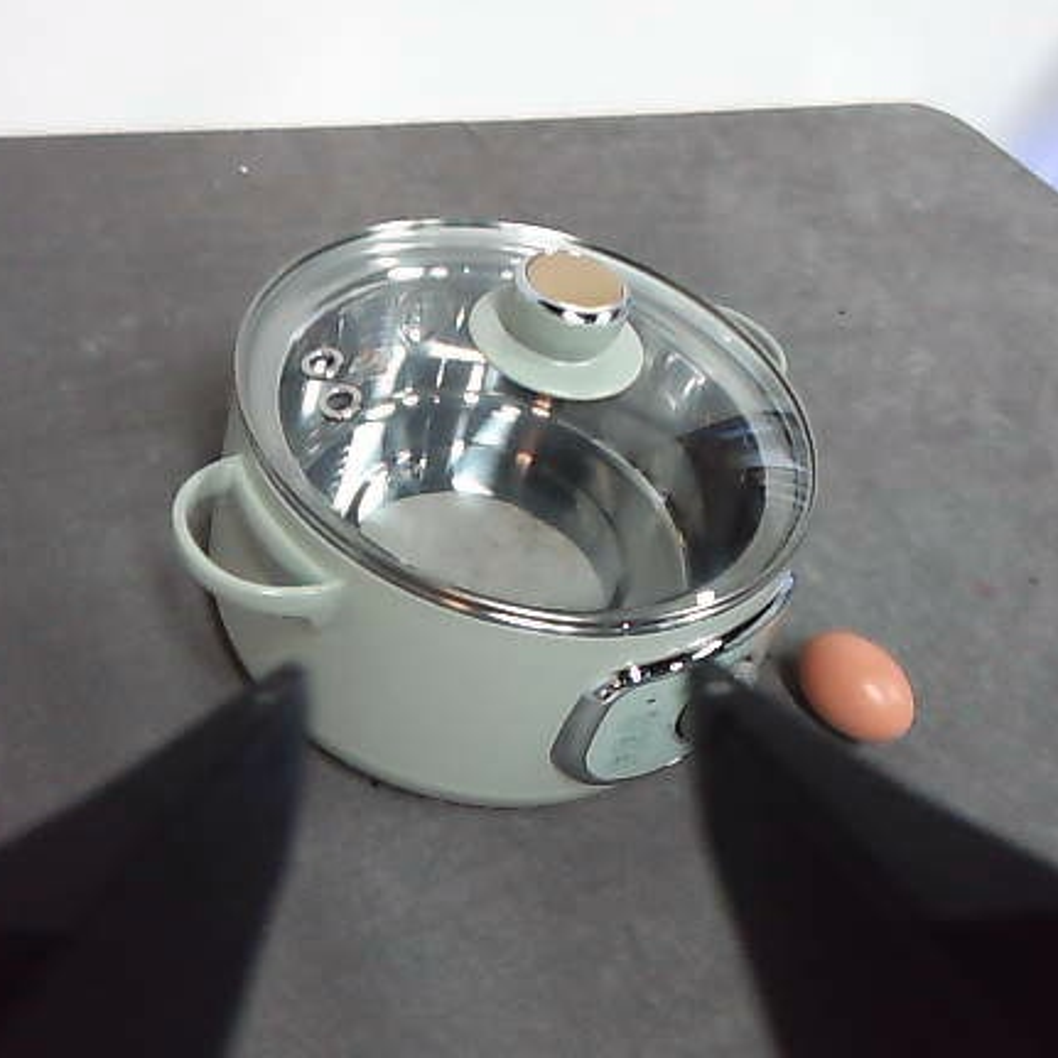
For a two-finger grasp, how wide is the sage-green pot seen at (428, 703)? Use mm.
220 mm
the depth at the small brown-orange egg seen at (857, 688)? Use mm.
514 mm
